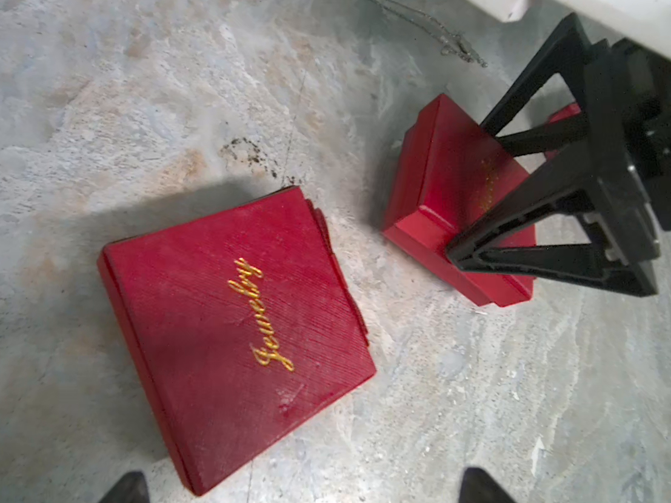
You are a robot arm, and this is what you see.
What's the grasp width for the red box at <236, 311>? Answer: roughly 0.087 metres
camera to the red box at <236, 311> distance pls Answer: roughly 0.154 metres
